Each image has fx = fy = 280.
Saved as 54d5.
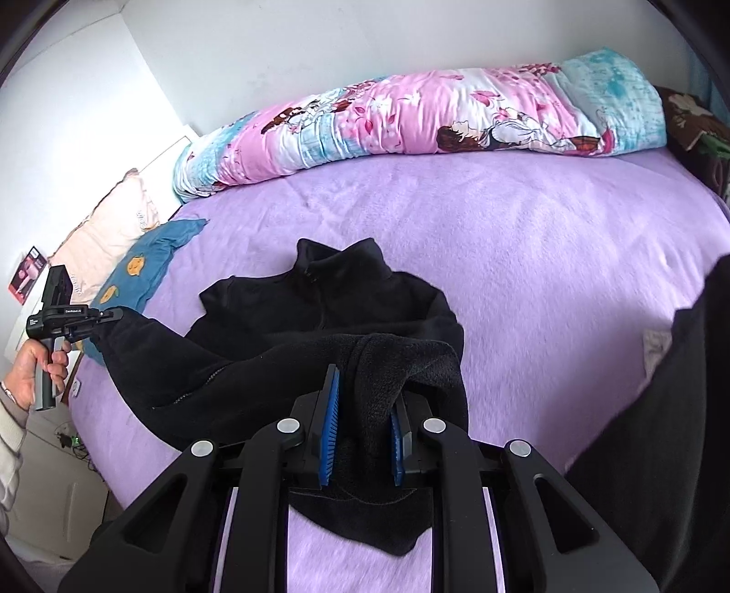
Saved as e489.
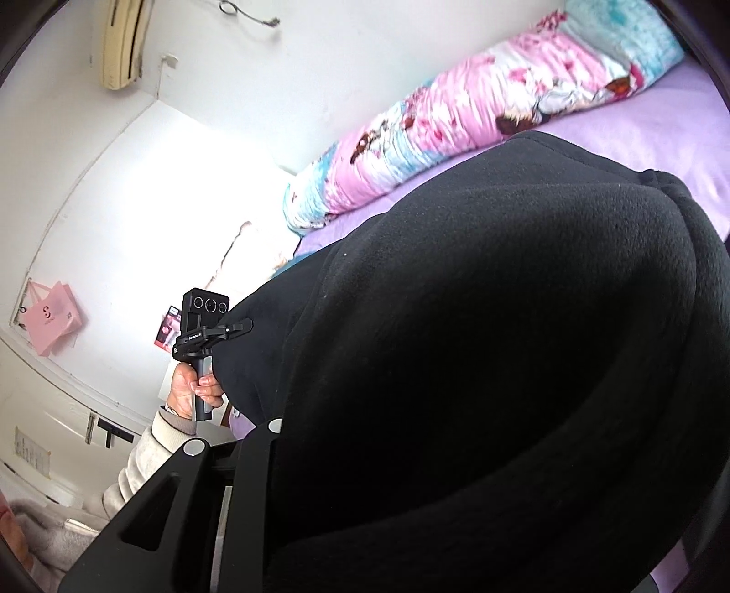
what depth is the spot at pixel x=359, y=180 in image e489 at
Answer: 99.5 cm
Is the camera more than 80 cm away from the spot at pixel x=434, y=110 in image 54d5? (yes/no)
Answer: no
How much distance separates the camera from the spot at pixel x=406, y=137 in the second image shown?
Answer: 77.1 cm
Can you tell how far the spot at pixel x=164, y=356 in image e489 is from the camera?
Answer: 119.0 cm
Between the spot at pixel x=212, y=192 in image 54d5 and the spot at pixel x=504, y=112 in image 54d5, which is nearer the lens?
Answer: the spot at pixel x=504, y=112 in image 54d5
